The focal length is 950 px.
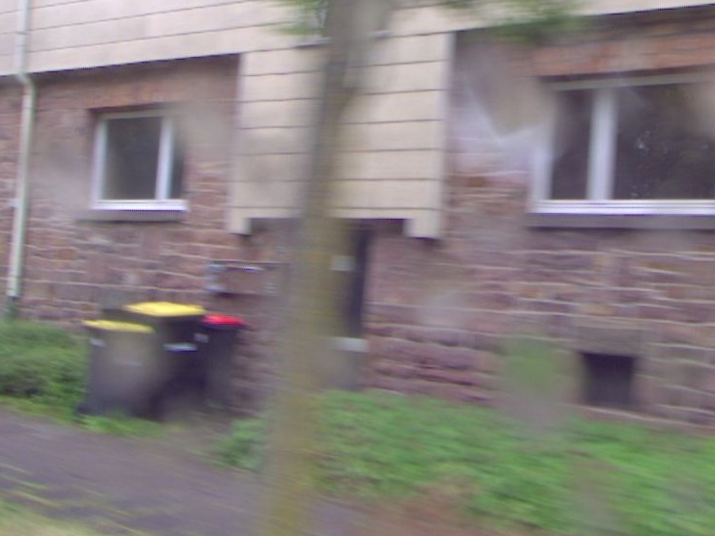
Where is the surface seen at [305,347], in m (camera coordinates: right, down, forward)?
(-0.16, 0.25, 3.09)

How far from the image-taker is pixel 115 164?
526 inches

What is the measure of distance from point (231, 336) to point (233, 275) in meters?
0.73

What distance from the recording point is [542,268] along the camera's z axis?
838 centimetres

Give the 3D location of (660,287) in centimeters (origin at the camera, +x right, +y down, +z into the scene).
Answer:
(253, 16, 777)

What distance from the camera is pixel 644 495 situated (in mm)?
5814

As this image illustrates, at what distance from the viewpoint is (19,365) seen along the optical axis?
9.79m

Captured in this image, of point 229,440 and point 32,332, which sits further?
point 32,332

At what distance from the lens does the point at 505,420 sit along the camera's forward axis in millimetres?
7339

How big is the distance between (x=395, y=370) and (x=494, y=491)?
2998 mm

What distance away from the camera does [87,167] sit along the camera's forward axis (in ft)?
39.7

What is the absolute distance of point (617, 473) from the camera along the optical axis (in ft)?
19.9

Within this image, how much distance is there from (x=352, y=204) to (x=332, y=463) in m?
4.11

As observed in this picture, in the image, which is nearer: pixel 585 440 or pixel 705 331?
pixel 585 440

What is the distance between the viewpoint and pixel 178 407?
29.9ft

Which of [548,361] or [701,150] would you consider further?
[701,150]

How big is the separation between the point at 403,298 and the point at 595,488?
3522mm

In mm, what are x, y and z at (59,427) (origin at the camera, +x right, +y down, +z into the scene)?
(-2577, 1345, 8442)

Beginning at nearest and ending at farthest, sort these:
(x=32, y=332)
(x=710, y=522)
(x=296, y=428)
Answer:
(x=296, y=428) < (x=710, y=522) < (x=32, y=332)

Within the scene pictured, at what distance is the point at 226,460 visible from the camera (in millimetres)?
7500

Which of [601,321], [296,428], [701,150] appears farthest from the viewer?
[701,150]

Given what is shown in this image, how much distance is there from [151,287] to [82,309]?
1.13m

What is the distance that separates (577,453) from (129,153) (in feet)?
29.2
